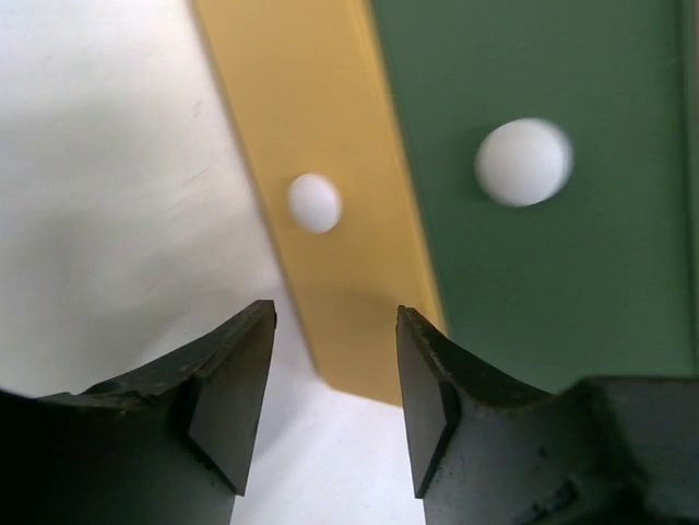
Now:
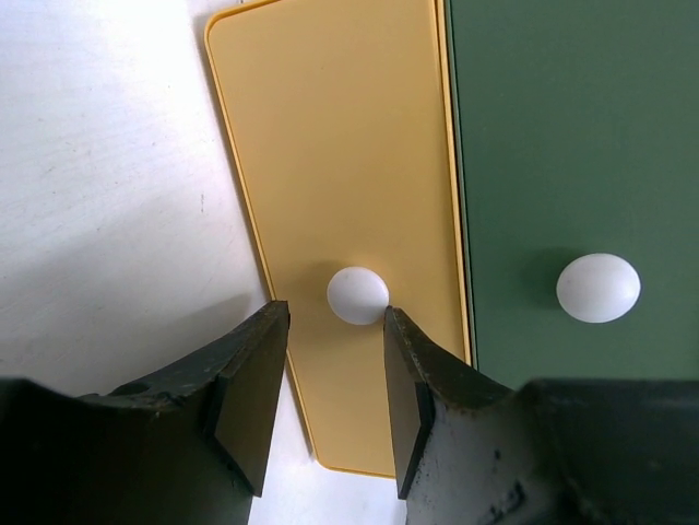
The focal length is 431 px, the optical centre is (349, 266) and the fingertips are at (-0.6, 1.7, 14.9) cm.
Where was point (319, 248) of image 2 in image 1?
[282, 156]
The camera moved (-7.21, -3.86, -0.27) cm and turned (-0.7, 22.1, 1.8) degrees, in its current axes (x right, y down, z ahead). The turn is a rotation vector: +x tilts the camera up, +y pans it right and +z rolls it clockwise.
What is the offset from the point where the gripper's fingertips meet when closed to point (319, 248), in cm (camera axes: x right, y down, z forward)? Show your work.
Same point in image 1: (282, 156)
Lens distortion: small
Without the rotation = (282, 156) rotated by (0.7, -22.1, -1.8) degrees = (86, 138)
Shift in x = 86 - 319 = -233 px
Pixels from centre = 86 - 349 = -263 px
Depth = (focal length × move right - pixels from centre × move ahead) / shift = (431 × (-7.21) - (-263) × (-0.27)) / (-233) = (-3107.51 - 71.01) / (-233) = -3178.52 / (-233) = 13.6 cm
Right of the camera = (x - centre x) × depth / focal length = (319 - 349) × 13.6 / 431 = -0.9 cm
Down from the camera = (y - centre y) × depth / focal length = (248 - 266) × 13.6 / 431 = -0.6 cm
From the fingertips = (right, down, depth) - fingertips = (-0.9, -0.6, 13.6) - (-0.6, 1.7, 14.9) = (-0.3, -2.3, -1.3) cm
Between the fingers? no
